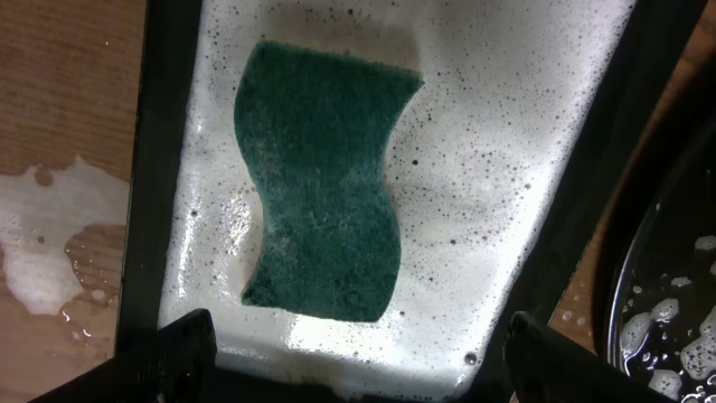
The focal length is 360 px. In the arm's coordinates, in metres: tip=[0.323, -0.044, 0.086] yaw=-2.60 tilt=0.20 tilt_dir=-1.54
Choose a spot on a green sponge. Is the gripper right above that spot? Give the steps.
Green sponge: pixel (324, 202)
Where the gripper would land: (343, 225)
Gap right in the picture ~ -0.008 m
Gap up in the picture ~ 0.012 m
Picture right, in the arm's axes = (cos(yaw), sin(yaw)) = (cos(-2.60), sin(-2.60)) = (-0.857, -0.516)
Picture up, in the arm's axes = (-sin(yaw), cos(yaw)) = (0.516, -0.857)
Move = gap right * picture right + gap up * picture up = -0.008 * (-0.857, -0.516) + 0.012 * (0.516, -0.857) = (0.013, -0.006) m
Goal = tip + move = (0.323, -0.044) + (0.013, -0.006) = (0.336, -0.050) m
Length of the move = sqrt(0.013**2 + (-0.006)**2) = 0.014 m
Lined up (within 0.02 m)? 0.014 < 0.02, so yes
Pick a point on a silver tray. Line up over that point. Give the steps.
Silver tray: pixel (491, 133)
Where the gripper would land: (343, 225)
Gap right in the picture ~ 0.070 m
Gap up in the picture ~ 0.043 m
Picture right, in the arm's axes = (cos(yaw), sin(yaw)) = (cos(-2.60), sin(-2.60)) = (-0.857, -0.516)
Picture up, in the arm's axes = (-sin(yaw), cos(yaw)) = (0.516, -0.857)
Move = gap right * picture right + gap up * picture up = 0.070 * (-0.857, -0.516) + 0.043 * (0.516, -0.857) = (-0.038, -0.073) m
Goal = tip + move = (0.323, -0.044) + (-0.038, -0.073) = (0.285, -0.117) m
Length of the move = sqrt((-0.038)**2 + (-0.073)**2) = 0.082 m
Already lined up (within 0.02 m)? 0.082 >= 0.02, so no
